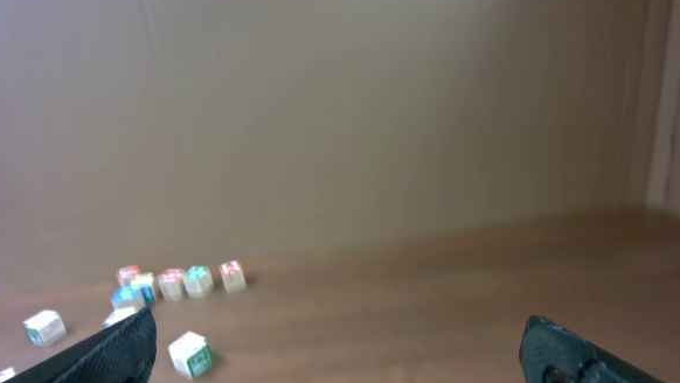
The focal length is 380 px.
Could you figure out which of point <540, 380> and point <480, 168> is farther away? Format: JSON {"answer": "point <480, 168>"}
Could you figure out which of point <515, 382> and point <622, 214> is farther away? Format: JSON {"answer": "point <622, 214>"}
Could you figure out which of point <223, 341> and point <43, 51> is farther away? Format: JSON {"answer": "point <43, 51>"}
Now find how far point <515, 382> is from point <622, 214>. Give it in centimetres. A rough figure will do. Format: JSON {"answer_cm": 45}
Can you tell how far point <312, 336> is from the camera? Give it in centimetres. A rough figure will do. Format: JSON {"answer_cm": 44}
